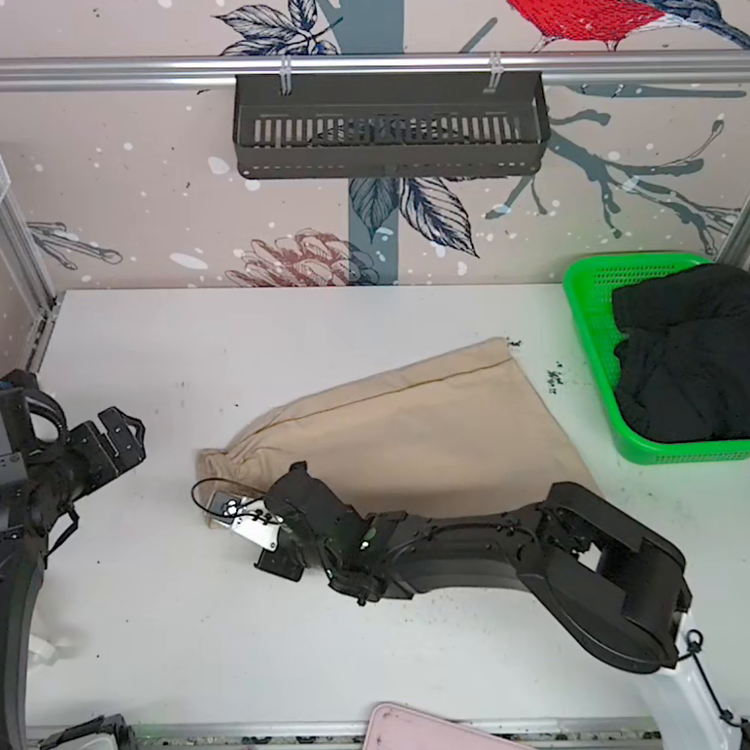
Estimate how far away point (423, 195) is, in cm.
113.9
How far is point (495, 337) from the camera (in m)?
1.165
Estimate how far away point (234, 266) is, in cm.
123.4
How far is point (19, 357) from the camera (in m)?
1.203
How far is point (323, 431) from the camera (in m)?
1.014
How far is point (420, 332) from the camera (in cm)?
117.8
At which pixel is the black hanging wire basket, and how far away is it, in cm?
(317, 124), 95.3 cm
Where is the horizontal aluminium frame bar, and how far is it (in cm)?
(264, 71), 91.9 cm
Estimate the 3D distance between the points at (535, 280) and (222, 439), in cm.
61.5
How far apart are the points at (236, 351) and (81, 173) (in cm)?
36.2
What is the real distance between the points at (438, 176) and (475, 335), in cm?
26.5
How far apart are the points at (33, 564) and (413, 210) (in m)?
0.813
